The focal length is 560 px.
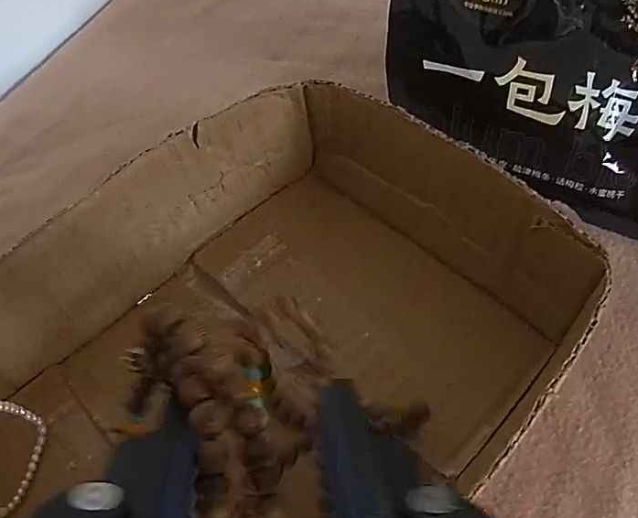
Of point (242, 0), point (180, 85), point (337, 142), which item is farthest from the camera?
point (242, 0)

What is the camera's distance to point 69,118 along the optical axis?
1.115 ft

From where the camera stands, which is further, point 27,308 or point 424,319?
point 424,319

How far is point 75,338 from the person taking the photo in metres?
0.231

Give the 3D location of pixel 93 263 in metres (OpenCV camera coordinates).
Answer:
(-0.094, 0.002, 0.224)

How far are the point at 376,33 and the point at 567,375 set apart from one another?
0.259 m

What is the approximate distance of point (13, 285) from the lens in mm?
200

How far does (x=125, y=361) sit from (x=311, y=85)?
0.147m

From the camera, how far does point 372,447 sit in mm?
94

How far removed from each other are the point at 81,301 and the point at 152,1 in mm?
298

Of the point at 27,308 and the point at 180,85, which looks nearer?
the point at 27,308

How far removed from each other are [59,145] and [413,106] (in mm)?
217

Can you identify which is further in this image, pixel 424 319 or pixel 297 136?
pixel 297 136

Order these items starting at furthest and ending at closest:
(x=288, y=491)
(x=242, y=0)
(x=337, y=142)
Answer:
1. (x=242, y=0)
2. (x=337, y=142)
3. (x=288, y=491)

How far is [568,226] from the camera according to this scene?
18.6cm

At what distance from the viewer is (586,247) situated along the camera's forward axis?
18.1 centimetres

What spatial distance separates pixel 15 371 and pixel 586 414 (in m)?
0.241

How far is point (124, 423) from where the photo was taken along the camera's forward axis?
21.3cm

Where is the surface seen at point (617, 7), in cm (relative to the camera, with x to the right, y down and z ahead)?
(13.9, -11.0, 21.1)

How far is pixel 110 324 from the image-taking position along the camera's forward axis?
0.242 m

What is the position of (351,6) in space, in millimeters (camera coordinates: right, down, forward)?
(28, -185, 388)

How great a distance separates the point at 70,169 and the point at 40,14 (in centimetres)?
17.1

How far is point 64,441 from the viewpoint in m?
0.205
